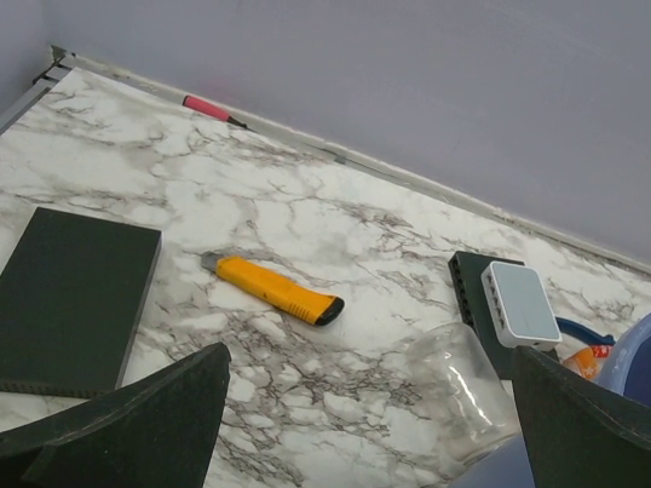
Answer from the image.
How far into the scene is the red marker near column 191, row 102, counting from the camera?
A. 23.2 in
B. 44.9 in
A. 23.2 in
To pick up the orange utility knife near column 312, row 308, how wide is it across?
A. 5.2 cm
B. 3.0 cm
B. 3.0 cm
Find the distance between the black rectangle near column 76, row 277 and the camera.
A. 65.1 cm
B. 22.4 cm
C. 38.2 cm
C. 38.2 cm
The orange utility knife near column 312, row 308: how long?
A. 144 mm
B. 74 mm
A. 144 mm
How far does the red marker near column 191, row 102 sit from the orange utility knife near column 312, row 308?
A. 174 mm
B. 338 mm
B. 338 mm
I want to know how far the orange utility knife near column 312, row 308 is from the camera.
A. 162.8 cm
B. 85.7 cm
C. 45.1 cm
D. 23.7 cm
C. 45.1 cm
